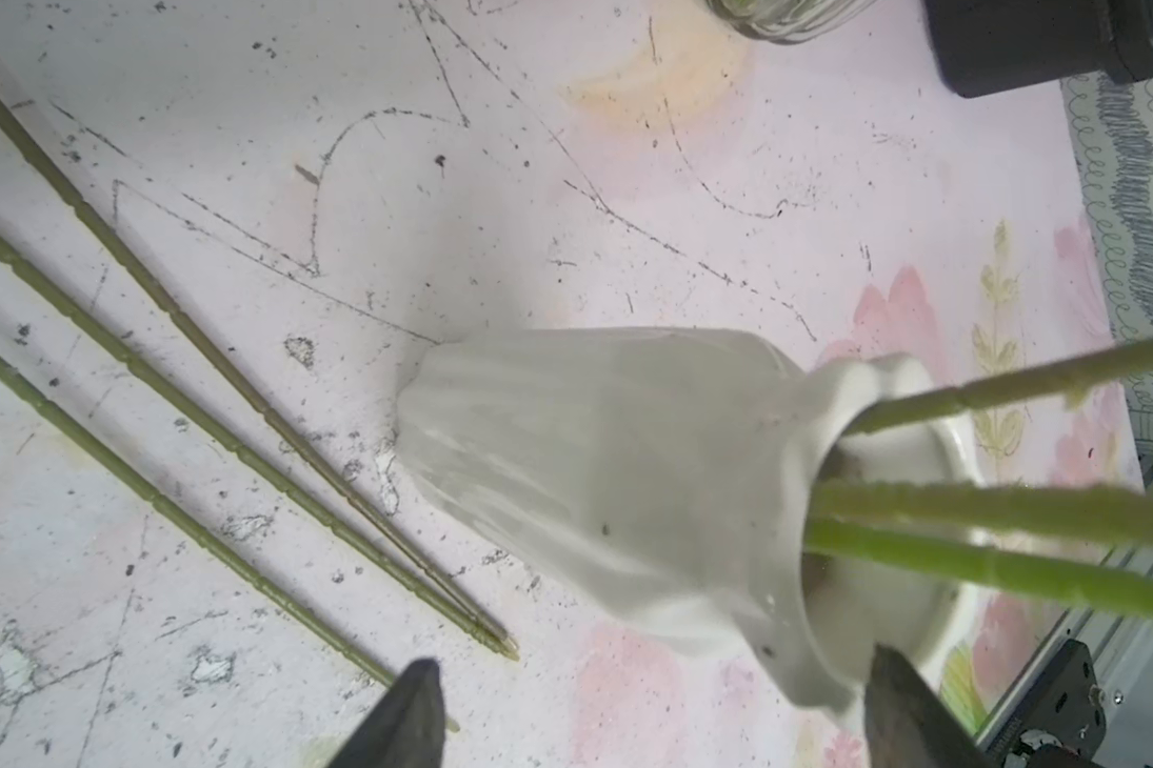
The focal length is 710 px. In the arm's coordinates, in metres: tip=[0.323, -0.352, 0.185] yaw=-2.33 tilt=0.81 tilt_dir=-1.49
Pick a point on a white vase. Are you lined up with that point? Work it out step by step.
White vase: pixel (632, 455)
Spot straight below the gripper: (366, 510)
Gap right in the picture ≈ 0.011 m
Gap up in the picture ≈ 0.027 m
Picture right, in the arm's axes = (cos(yaw), sin(yaw)) = (cos(-2.33), sin(-2.33)) = (-0.688, -0.725)
Picture up, in the arm's axes = (-sin(yaw), cos(yaw)) = (0.725, -0.688)
Move = gap right · picture right + gap up · picture up = 0.011 · (-0.688, -0.725) + 0.027 · (0.725, -0.688) = (0.012, -0.027) m
Target = tip + move = (0.323, -0.352) + (0.012, -0.027) = (0.335, -0.379) m
Distance to move = √(0.012² + (-0.027)²) = 0.030 m
Lined up (within 0.02 m)? 0.030 ≥ 0.02, so no
